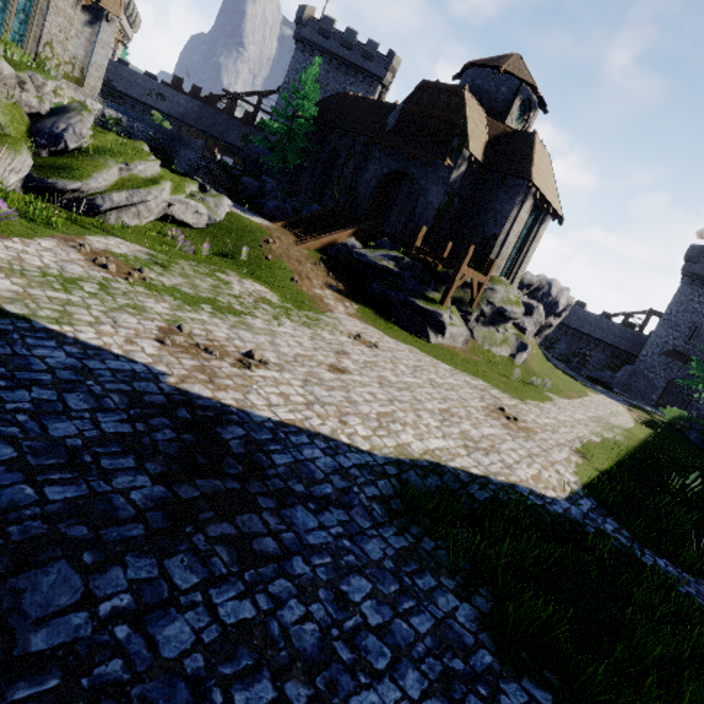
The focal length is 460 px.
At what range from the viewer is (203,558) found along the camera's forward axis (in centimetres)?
451

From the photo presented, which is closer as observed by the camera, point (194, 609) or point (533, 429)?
point (194, 609)

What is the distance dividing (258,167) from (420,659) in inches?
1412

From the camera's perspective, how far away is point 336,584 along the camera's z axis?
200 inches

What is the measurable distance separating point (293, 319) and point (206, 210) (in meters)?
8.74

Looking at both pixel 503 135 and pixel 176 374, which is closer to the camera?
pixel 176 374

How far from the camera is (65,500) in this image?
443cm

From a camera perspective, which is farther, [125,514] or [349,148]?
[349,148]

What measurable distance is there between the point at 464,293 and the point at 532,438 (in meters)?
13.3

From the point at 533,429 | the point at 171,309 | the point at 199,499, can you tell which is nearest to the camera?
the point at 199,499

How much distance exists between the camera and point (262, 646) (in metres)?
4.04

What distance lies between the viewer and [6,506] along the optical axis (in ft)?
13.6

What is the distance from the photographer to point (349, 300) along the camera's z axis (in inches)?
845

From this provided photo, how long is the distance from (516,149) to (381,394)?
73.9 ft

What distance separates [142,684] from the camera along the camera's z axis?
3402 mm

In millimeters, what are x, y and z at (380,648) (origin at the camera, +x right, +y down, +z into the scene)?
(286, 2920, 4592)

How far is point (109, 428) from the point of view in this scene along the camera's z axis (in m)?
5.71

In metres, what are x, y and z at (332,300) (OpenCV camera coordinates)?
(-0.83, -2.28, 20.39)

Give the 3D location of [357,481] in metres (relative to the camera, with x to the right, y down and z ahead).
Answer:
(0.09, 1.97, 7.10)

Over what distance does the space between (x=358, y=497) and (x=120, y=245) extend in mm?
11774

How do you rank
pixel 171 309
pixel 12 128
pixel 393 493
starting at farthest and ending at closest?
pixel 12 128
pixel 171 309
pixel 393 493

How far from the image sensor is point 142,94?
51320mm

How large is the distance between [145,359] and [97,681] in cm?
508
